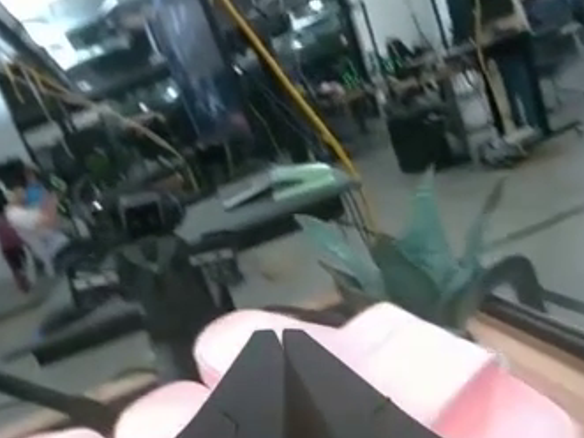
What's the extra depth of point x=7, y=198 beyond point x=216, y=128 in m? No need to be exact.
about 3.3m
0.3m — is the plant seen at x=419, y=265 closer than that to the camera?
no
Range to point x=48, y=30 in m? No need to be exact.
about 4.5m
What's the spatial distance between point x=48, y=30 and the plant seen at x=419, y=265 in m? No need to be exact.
about 4.7m
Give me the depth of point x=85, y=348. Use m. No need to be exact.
about 1.1m
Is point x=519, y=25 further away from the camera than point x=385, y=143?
no
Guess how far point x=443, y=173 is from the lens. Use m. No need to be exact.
about 5.4m
